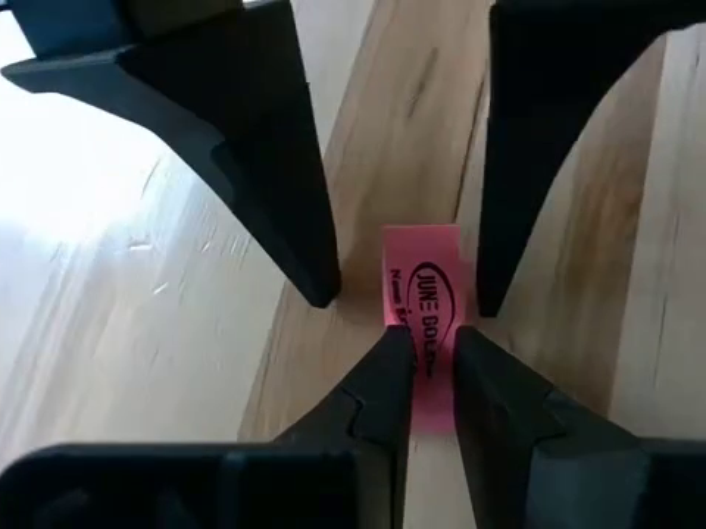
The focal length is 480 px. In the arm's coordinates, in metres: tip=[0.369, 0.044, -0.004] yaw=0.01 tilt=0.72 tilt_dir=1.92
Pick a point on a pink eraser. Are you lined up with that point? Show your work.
Pink eraser: pixel (419, 294)
Where the gripper would land if lowered straight down: (442, 355)
Gap right in the picture: about -0.005 m
Gap up in the picture: about 0.015 m
Picture right, in the arm's axes = (cos(yaw), sin(yaw)) = (cos(0.01), sin(0.01)) = (1.000, 0.010)
Picture up, in the arm's axes = (-sin(yaw), cos(yaw)) = (-0.010, 1.000)
Move = gap right * picture right + gap up * picture up = -0.005 * (1.000, 0.010) + 0.015 * (-0.010, 1.000) = (-0.005, 0.015) m
Goal = tip + move = (0.369, 0.044) + (-0.005, 0.015) = (0.364, 0.059) m
Length of the move = sqrt((-0.005)^2 + 0.015^2) = 0.016 m
Lined up (within 0.02 m)? 0.016 < 0.02, so yes
